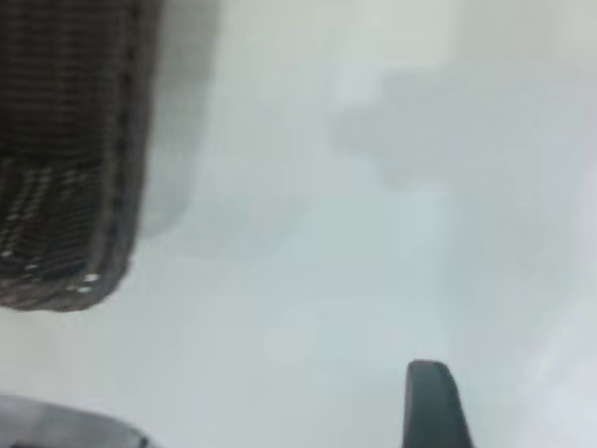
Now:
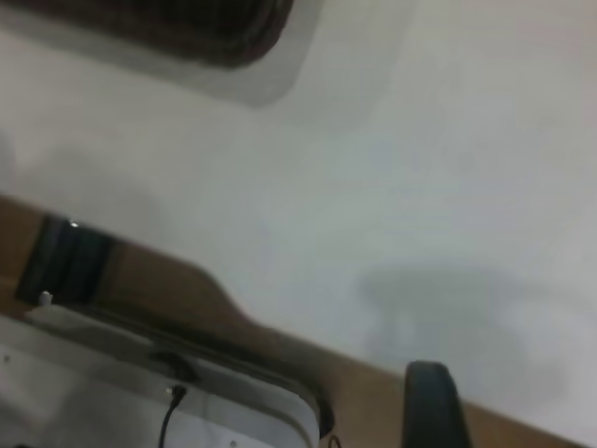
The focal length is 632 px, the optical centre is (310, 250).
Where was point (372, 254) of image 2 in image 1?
[308, 385]
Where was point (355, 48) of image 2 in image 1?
[250, 154]
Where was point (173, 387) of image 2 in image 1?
hidden
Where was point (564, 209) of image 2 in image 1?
[525, 321]
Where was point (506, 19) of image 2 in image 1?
[443, 95]
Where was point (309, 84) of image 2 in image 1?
[201, 205]
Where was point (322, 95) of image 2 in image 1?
[219, 216]
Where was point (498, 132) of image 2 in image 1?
[441, 241]
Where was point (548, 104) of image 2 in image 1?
[502, 202]
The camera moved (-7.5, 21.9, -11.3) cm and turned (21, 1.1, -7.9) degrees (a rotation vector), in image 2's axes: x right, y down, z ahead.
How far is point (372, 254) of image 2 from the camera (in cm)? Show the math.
Same point in image 1: (308, 385)
Lens distortion: small
With the camera's turn undone = (308, 385) rotated by (-21, -1.1, 7.9) degrees = (255, 658)
Parallax in y = 658 − 254 = 404 px
Pixels from centre = 658 − 250 = 408 px
Depth = (focal length × move down − pixels from centre × move ahead) ÷ parallax = (632 × 21.9 − 408 × (-11.3)) ÷ 404 = (13840.8 − (-4610.4)) ÷ 404 = 18451.2 ÷ 404 = 45.7 cm
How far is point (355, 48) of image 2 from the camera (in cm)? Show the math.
Same point in image 1: (250, 154)
Lens distortion: small
With the camera's turn undone = (250, 154) rotated by (-21, -1.1, 7.9) degrees = (235, 379)
Parallax in y = 379 − 48 = 331 px
Pixels from centre = 379 − 250 = 129 px
Depth = (focal length × move down − pixels from centre × move ahead) ÷ parallax = (632 × 21.9 − 129 × (-11.3)) ÷ 331 = (13840.8 − (-1457.7)) ÷ 331 = 15298.5 ÷ 331 = 46.2 cm
